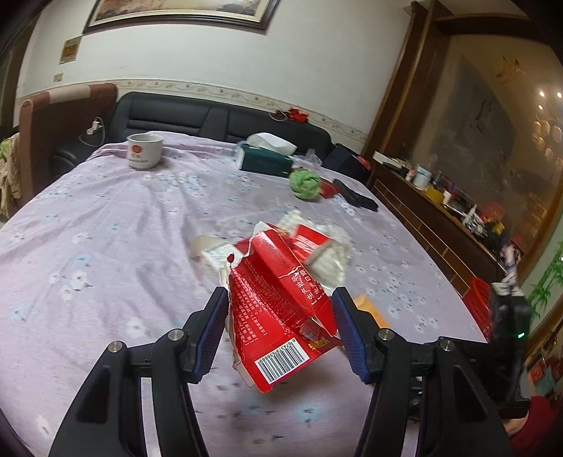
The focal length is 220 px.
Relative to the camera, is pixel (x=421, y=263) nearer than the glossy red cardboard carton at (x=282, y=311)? nope
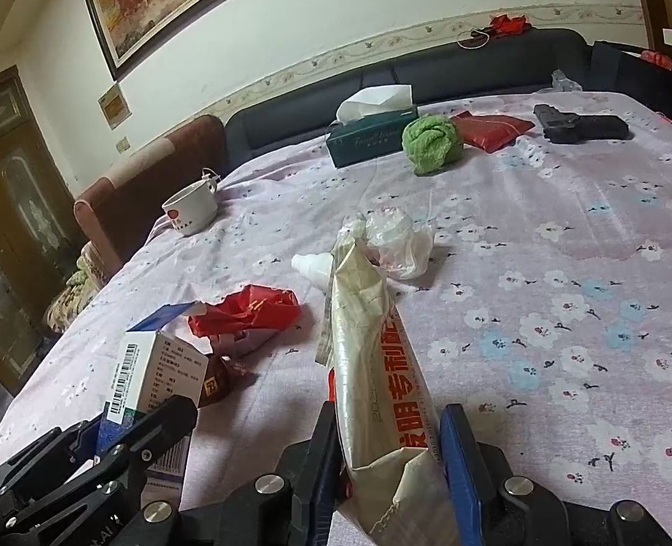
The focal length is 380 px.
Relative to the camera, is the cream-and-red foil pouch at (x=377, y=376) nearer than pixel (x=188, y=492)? yep
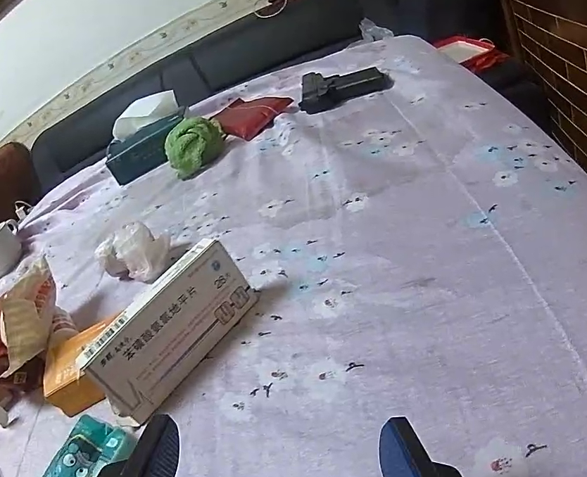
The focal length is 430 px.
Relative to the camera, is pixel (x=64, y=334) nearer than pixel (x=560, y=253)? nope
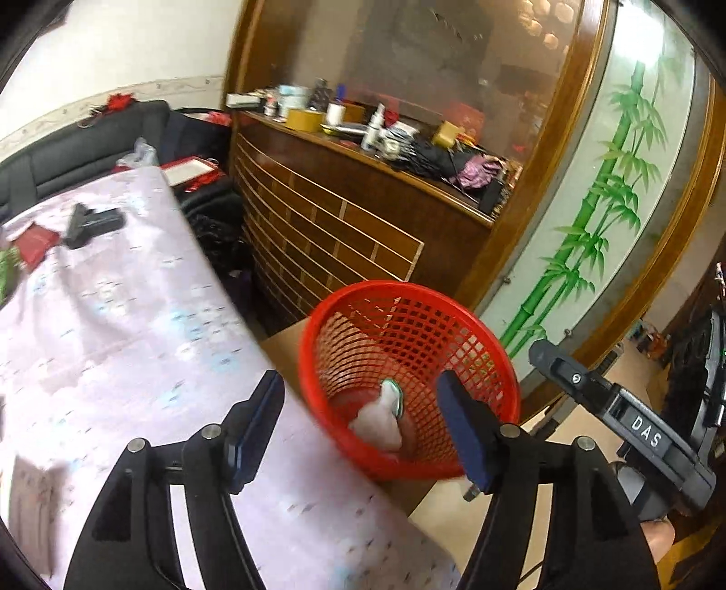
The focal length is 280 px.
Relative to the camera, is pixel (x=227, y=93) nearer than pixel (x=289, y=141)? nope
